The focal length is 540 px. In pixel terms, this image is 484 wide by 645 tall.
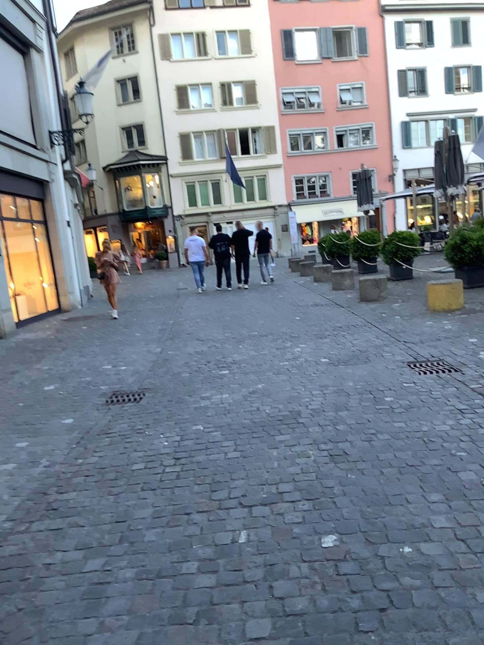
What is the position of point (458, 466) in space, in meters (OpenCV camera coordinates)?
(1.16, 0.80, 2.85)

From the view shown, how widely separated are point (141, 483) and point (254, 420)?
1129 mm

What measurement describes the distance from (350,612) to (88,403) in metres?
3.56

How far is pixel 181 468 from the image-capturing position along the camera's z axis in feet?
10.6

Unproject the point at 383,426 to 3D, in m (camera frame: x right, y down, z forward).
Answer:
(0.94, 0.73, 3.57)

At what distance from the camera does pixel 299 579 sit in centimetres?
203

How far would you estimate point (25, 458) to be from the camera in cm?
370

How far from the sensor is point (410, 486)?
8.77 feet

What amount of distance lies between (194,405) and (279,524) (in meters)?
2.19

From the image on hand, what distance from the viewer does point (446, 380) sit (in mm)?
4527

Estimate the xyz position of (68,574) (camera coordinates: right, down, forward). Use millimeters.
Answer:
(-728, 1091, 2264)

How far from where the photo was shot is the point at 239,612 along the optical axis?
6.23ft

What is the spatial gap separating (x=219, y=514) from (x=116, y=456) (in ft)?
3.96

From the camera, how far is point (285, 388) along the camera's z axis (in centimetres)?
472

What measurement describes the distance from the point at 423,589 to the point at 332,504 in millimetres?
704

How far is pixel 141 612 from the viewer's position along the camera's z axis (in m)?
1.97

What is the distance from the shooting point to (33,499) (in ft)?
10.1
